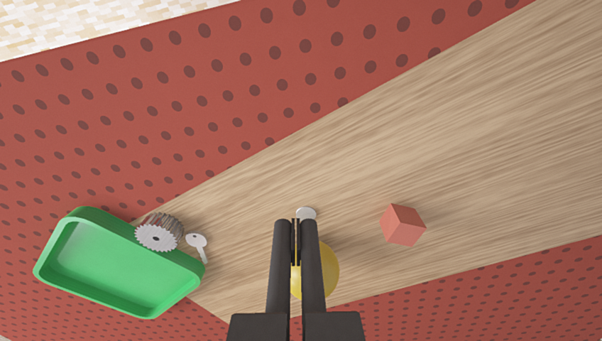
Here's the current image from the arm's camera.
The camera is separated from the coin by 215 mm.
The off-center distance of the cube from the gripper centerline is 91 mm to the right.
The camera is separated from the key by 239 mm.
